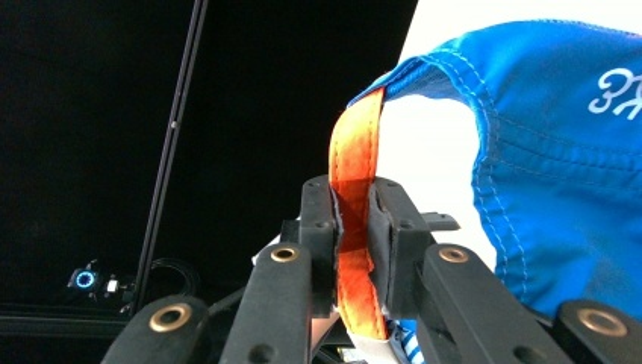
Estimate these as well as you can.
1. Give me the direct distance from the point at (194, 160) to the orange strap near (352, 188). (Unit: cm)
113.2cm
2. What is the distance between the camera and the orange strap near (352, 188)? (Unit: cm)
11.2cm
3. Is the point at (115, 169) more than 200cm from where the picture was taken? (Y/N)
N
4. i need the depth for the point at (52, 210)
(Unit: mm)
1071mm
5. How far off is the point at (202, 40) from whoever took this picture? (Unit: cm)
104.6cm
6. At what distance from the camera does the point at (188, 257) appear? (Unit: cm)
125.0cm
